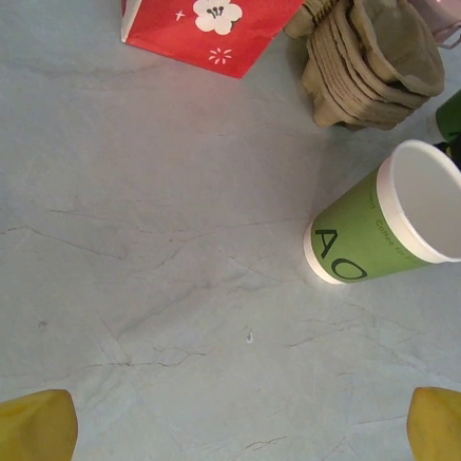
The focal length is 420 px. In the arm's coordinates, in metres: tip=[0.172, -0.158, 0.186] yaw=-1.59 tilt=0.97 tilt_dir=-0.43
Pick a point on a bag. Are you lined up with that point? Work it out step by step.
Bag: at (218, 36)
Where the gripper would land if lowered straight down: (84, 423)
Offset right in the picture: about 0.055 m
Offset up in the picture: about 0.285 m
Picture right, in the arm's axes = (cos(yaw), sin(yaw)) = (cos(-1.59), sin(-1.59)) = (-0.019, -1.000)
Picture up, in the arm's axes = (-sin(yaw), cos(yaw)) = (1.000, -0.019)
Move = offset right * picture right + offset up * picture up = 0.055 * (-0.019, -1.000) + 0.285 * (1.000, -0.019) = (0.284, -0.060) m
Goal = tip + move = (0.172, -0.158) + (0.284, -0.060) = (0.456, -0.218) m
Length of the move = sqrt(0.284^2 + (-0.060)^2) = 0.290 m
Lined up (within 0.02 m)? 0.290 >= 0.02, so no
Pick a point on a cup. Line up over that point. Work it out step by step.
Cup: at (362, 234)
Where the gripper would land if lowered straight down: (84, 423)
Offset right in the picture: about 0.151 m
Offset up in the picture: about 0.119 m
Picture right, in the arm's axes = (cos(yaw), sin(yaw)) = (cos(-1.59), sin(-1.59)) = (-0.019, -1.000)
Picture up, in the arm's axes = (-sin(yaw), cos(yaw)) = (1.000, -0.019)
Move = offset right * picture right + offset up * picture up = 0.151 * (-0.019, -1.000) + 0.119 * (1.000, -0.019) = (0.116, -0.153) m
Goal = tip + move = (0.172, -0.158) + (0.116, -0.153) = (0.288, -0.311) m
Length of the move = sqrt(0.116^2 + (-0.153)^2) = 0.192 m
Lined up before moving (within 0.02 m)? 0.192 >= 0.02, so no
